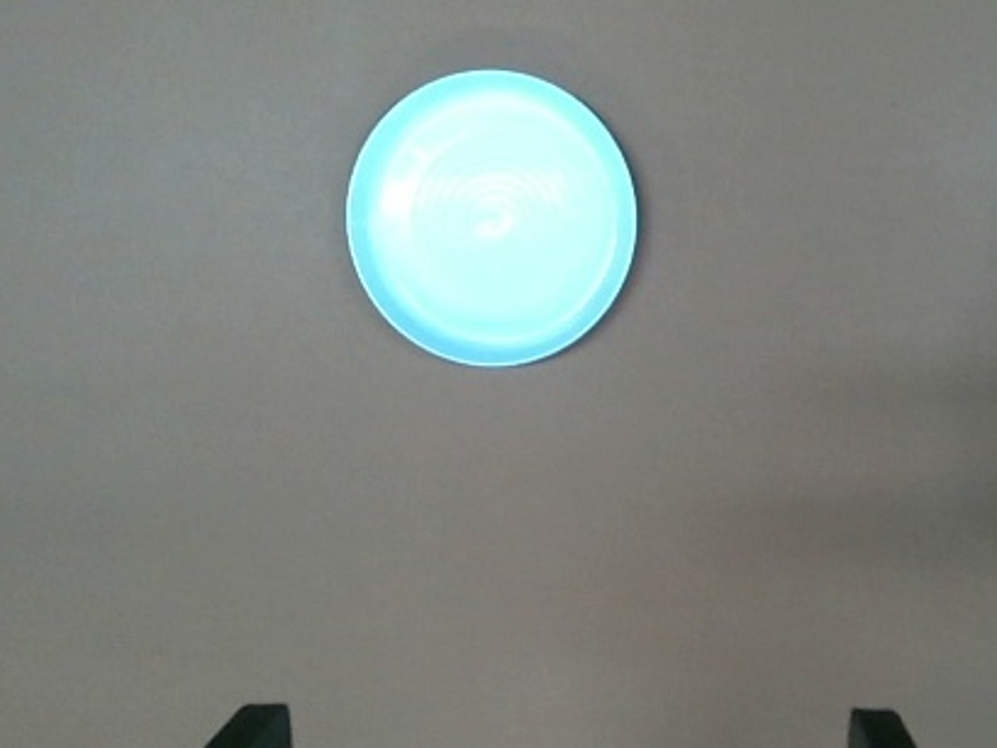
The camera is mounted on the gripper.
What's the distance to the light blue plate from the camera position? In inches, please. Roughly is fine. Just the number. 24
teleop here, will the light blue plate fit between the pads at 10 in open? Yes.
